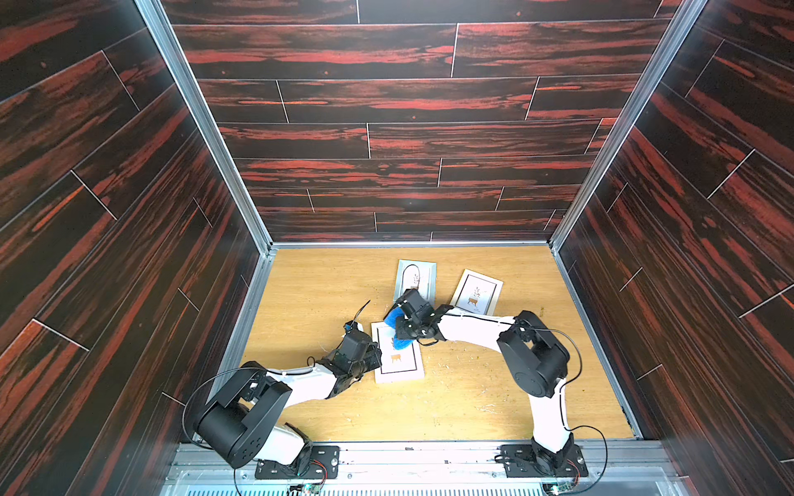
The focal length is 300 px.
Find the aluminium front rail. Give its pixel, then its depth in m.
(382, 468), 0.751 m
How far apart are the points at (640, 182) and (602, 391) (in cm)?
59.4
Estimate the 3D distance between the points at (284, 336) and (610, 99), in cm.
117.7
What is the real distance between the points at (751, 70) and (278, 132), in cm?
106.6
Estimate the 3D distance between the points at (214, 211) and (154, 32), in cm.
43.4
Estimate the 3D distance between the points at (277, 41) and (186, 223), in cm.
50.6
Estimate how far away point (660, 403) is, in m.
0.770
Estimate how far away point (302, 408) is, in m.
0.834
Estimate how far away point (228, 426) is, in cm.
43.6
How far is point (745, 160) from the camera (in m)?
0.575
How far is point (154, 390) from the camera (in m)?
0.702
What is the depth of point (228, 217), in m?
1.009
